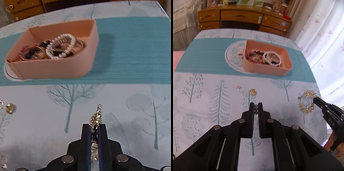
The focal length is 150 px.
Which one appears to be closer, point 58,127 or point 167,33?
point 58,127

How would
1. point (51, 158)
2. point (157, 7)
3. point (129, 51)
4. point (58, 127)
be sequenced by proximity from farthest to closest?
point (157, 7), point (129, 51), point (58, 127), point (51, 158)

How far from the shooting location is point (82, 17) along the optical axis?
0.411m

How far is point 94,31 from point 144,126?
191mm

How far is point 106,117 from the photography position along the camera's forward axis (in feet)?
0.652

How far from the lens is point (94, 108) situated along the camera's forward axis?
21.2cm

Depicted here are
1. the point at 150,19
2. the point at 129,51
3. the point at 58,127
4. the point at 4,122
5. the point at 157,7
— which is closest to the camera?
the point at 58,127

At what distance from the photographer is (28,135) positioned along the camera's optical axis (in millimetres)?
207

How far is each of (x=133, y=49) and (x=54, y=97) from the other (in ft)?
0.563

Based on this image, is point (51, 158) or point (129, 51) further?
point (129, 51)

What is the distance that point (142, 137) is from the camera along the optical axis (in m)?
0.169

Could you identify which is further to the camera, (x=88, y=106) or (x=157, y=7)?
(x=157, y=7)

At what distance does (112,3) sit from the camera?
0.439m

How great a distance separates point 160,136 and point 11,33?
0.556 metres

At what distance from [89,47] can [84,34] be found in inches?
4.15

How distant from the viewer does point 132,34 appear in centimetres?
30.6

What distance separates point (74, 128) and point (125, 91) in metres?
0.091

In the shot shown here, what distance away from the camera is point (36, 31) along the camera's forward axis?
350 mm

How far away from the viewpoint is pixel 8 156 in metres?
0.191

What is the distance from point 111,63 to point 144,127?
5.04 inches

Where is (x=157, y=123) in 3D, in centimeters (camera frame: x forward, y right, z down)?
(17.5, 9.2, 4.8)

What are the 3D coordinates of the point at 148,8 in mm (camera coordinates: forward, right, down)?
(379, 186, -233)

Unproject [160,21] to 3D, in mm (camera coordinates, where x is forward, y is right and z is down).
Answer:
(323, 188, -165)
